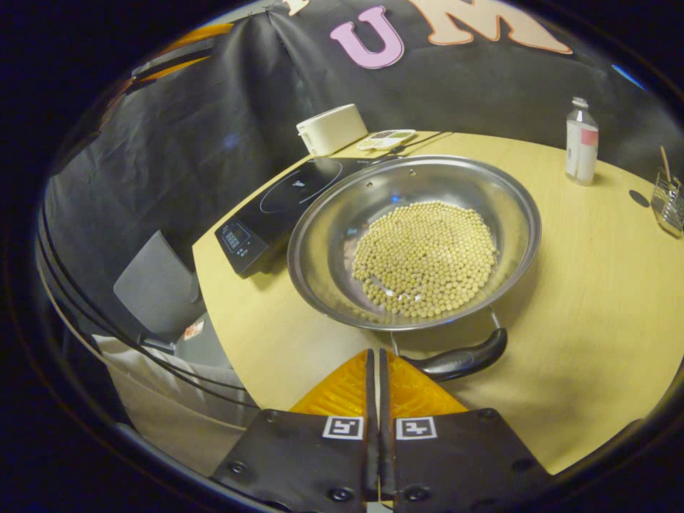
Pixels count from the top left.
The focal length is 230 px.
measured distance pixel x=549, y=154 to the black induction cooktop seen at x=278, y=210 - 59.3 cm
farther of pixel x=265, y=348 and the black induction cooktop seen at x=278, y=210 - the black induction cooktop seen at x=278, y=210
dist pixel x=256, y=387 to the wide steel pot seen at x=328, y=241 - 21.8 cm
